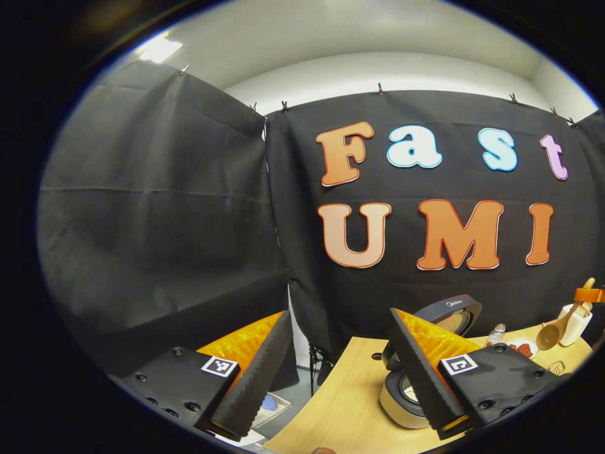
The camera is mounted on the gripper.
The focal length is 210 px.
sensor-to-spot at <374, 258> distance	744 mm
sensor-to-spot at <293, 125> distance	915 mm
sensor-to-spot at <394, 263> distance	702 mm
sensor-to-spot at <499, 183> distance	475 mm
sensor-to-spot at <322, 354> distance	1001 mm
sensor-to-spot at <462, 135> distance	543 mm
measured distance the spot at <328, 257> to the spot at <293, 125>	766 mm
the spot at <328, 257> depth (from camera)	865 mm
